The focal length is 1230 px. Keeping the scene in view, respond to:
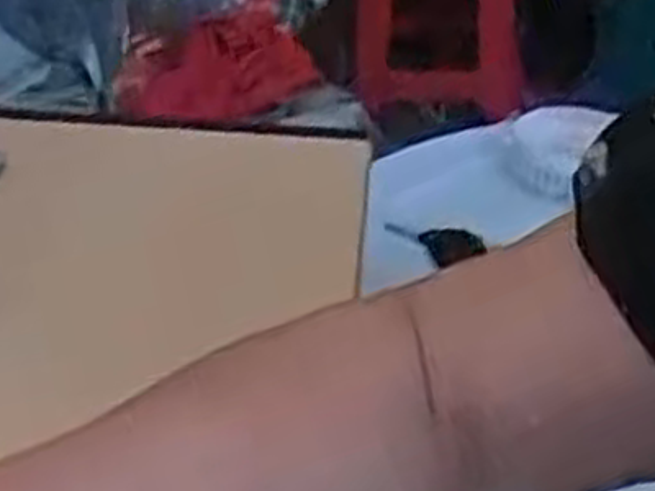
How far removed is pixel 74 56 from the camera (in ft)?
4.64

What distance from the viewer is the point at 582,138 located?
1042 millimetres

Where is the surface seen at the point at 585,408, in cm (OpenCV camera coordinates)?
(7.8, 5.0, 38.8)

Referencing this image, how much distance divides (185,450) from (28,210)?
1.599 ft

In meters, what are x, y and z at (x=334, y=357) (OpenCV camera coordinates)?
(0.002, 0.034, 0.375)

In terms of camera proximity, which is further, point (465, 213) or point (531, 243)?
point (465, 213)

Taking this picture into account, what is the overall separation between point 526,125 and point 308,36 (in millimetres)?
842

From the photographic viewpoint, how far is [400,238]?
38.33 inches

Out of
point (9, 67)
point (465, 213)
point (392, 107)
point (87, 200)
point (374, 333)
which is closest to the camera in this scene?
point (374, 333)

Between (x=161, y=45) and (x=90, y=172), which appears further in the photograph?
(x=161, y=45)

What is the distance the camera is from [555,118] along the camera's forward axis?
1.06 meters

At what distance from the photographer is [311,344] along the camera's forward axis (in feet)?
1.26

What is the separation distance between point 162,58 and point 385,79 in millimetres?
1237

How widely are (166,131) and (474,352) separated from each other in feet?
1.63

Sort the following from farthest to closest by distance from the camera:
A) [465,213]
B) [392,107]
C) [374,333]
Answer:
[392,107], [465,213], [374,333]

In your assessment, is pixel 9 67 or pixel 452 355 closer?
pixel 452 355

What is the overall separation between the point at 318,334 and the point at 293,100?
1.07 m

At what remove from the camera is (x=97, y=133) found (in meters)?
0.85

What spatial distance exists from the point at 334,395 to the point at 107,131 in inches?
20.80

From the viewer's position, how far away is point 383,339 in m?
0.38

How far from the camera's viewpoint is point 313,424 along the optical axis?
0.34 m

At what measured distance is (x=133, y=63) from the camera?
1.40 m

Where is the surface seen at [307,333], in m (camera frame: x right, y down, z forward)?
(-0.007, 0.028, 0.391)
